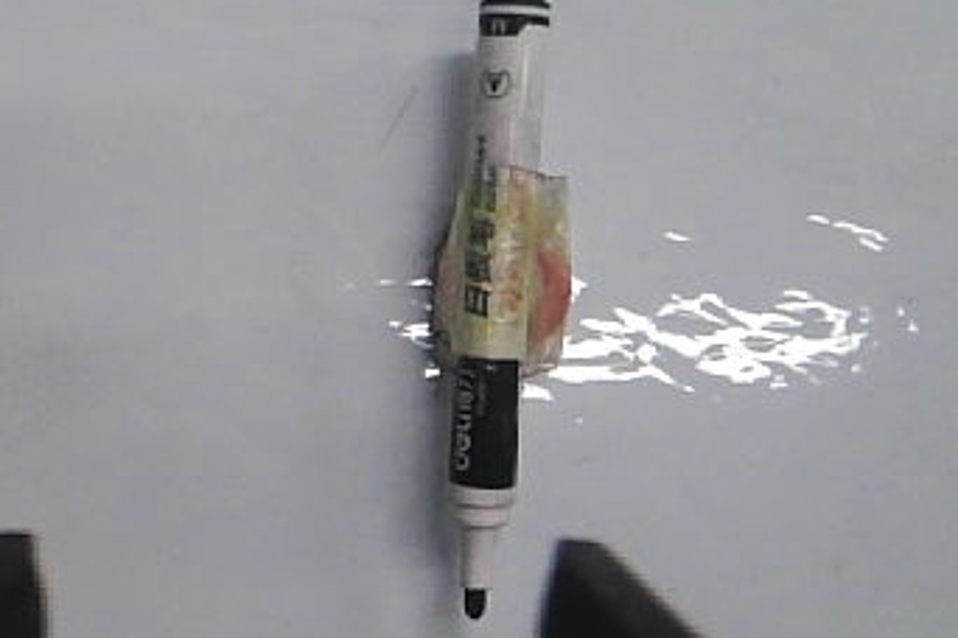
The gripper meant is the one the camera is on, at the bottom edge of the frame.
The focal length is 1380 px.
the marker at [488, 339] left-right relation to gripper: right
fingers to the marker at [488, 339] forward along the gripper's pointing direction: 6.5 inches
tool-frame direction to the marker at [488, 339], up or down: down
